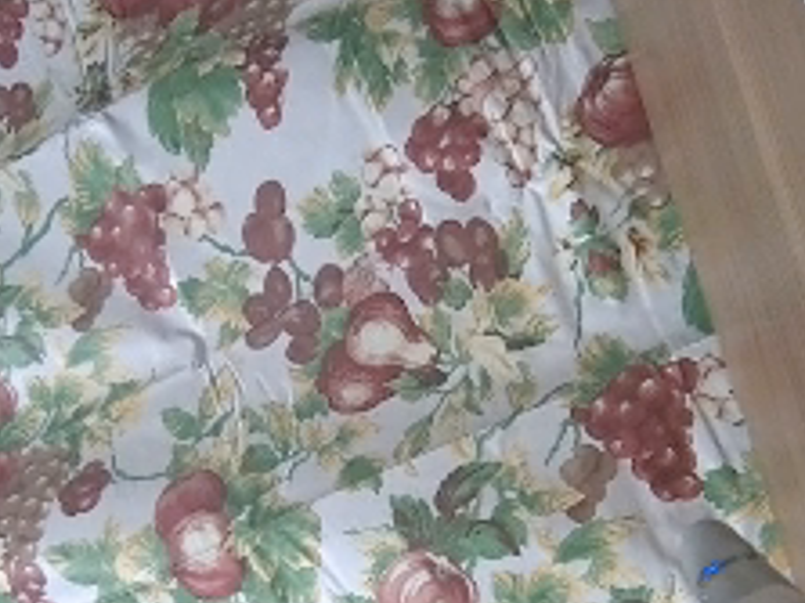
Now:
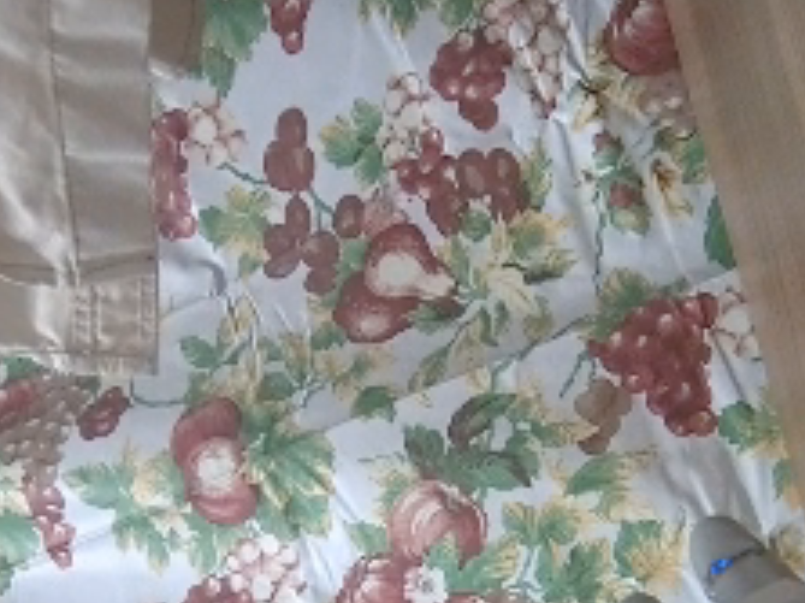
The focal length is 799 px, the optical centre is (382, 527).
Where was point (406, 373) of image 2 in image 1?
[391, 443]
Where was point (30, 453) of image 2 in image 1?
[10, 530]
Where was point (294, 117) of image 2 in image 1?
[272, 189]
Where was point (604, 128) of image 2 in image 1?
[580, 197]
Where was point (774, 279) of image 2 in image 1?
[753, 346]
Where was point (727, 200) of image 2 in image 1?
[703, 266]
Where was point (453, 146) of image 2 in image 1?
[431, 216]
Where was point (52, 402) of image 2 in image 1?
[32, 477]
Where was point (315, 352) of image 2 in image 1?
[299, 422]
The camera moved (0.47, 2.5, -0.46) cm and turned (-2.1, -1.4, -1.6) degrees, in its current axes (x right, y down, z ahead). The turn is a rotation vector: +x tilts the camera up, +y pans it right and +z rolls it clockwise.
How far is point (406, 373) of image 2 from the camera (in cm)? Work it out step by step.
Match in image 1: (391, 443)
Lens distortion: small, but non-square pixels can throw off triangulation
Depth by eye ~ 55.3 cm
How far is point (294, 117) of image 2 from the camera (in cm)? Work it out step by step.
Match in image 1: (272, 189)
Lens distortion: small, but non-square pixels can throw off triangulation
Depth by eye ~ 60.3 cm
